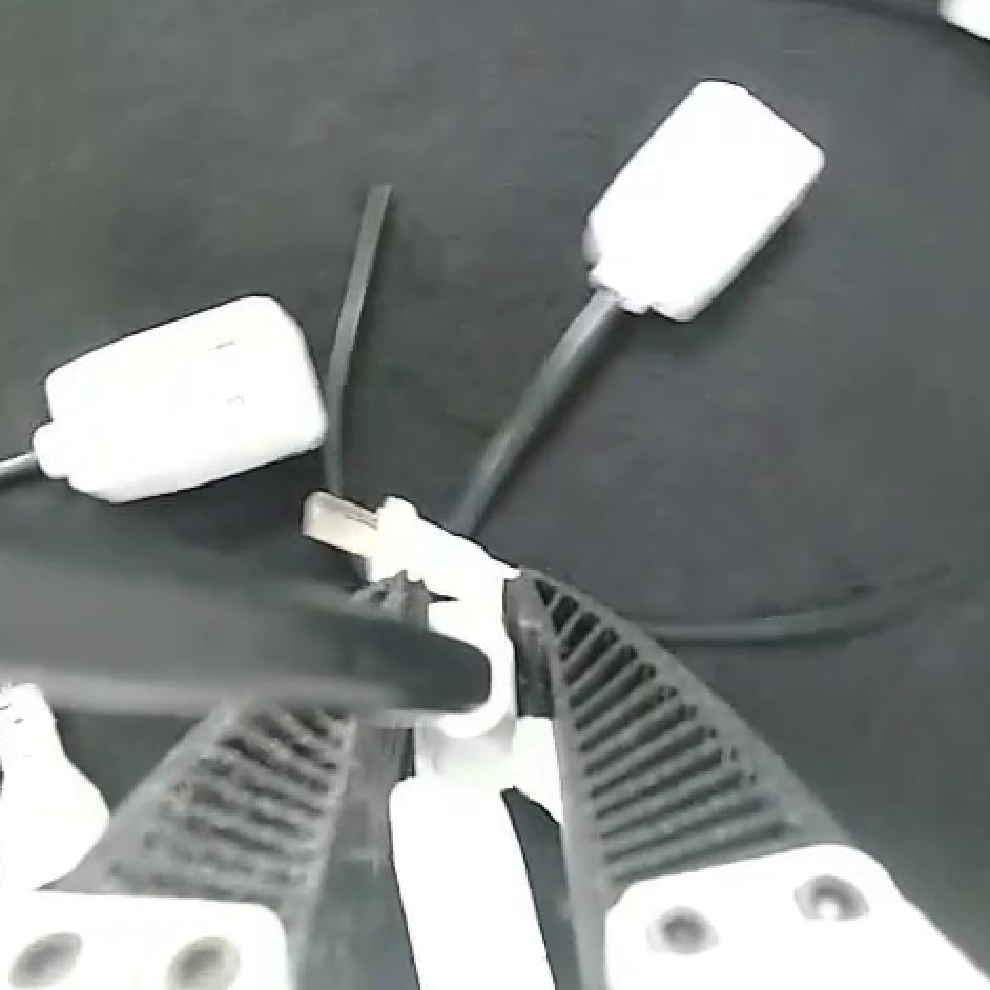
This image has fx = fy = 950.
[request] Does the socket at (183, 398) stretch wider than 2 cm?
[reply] yes
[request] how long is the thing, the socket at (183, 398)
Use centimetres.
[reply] Estimated 6.0 cm.
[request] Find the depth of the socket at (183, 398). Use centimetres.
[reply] It's about 19.3 cm away.
